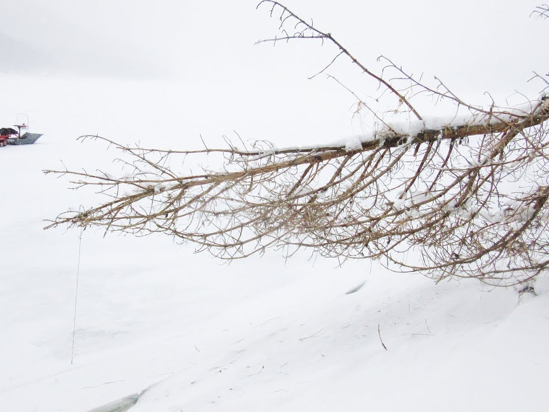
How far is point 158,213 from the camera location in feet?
11.6

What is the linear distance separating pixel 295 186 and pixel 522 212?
2.01m

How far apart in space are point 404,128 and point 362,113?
17.9 inches

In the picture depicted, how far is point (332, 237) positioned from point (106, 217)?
226cm

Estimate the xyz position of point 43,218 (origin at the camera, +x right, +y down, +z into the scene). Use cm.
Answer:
(-639, 34, 1029)

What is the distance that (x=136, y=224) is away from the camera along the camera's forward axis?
3.59 meters

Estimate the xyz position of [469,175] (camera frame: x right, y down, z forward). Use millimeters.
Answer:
(1738, -273, 3492)

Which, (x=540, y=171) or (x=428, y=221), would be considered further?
(x=540, y=171)

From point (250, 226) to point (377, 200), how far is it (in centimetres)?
131

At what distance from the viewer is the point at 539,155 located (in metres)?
3.02

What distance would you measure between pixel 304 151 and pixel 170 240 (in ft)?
25.1

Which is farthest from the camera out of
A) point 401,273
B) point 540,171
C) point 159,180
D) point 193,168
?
point 193,168

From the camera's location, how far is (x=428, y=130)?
11.6 feet

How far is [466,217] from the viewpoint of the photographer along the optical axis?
367 centimetres

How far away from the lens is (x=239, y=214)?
3826mm

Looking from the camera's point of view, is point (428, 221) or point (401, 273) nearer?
point (428, 221)

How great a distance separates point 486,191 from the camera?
11.8ft

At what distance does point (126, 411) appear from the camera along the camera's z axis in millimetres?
4036

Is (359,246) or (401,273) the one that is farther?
(401,273)

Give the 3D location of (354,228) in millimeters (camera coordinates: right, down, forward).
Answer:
(799, 225, 3859)

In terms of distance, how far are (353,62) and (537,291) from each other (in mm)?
2735

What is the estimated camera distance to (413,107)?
11.4 feet

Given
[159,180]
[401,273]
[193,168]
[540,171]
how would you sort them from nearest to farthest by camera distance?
1. [159,180]
2. [540,171]
3. [401,273]
4. [193,168]
